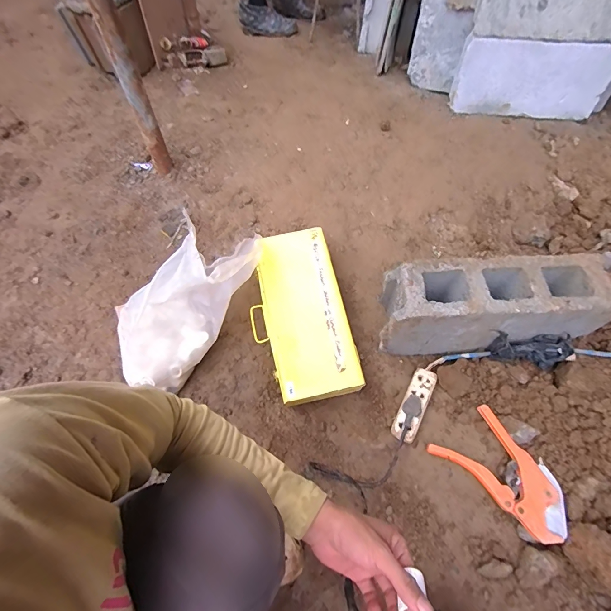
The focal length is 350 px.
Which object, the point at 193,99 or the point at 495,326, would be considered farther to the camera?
the point at 193,99

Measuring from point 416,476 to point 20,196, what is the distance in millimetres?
1342

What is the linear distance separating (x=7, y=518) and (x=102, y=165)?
46.55 inches

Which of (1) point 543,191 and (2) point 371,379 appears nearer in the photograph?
(2) point 371,379

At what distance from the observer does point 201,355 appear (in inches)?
28.09

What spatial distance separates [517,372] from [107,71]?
169.6cm

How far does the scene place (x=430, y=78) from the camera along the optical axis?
1.155 meters

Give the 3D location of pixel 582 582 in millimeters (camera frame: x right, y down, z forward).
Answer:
(436, 436, 552)

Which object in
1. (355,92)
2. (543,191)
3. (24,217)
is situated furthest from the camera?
(355,92)

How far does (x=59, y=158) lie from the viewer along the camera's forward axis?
114.3 centimetres

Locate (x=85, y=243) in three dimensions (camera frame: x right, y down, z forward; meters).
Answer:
(-0.607, -0.171, 0.965)

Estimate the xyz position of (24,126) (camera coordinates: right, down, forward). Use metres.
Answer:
(-0.978, -0.622, 1.220)

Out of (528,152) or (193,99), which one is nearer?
(528,152)

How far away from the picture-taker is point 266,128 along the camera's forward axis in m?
1.100

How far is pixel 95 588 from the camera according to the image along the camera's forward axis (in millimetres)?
211

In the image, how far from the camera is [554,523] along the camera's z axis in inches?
22.04

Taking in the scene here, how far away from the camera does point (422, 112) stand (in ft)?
3.620

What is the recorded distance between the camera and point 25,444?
18.2cm

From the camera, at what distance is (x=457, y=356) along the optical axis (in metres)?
0.715

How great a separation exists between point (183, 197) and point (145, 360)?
50.2cm

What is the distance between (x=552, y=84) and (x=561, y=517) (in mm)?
1084

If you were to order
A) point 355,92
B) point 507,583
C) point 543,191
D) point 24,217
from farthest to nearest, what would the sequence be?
point 355,92
point 24,217
point 543,191
point 507,583

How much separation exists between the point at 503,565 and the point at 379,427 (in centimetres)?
27.6
